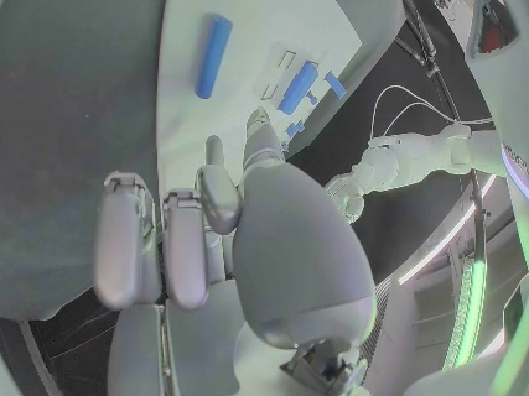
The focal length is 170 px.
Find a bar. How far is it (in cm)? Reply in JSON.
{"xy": [214, 53], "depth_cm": 9.6}
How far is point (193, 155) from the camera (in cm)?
20.3
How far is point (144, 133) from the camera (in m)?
0.13
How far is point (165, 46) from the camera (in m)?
0.08
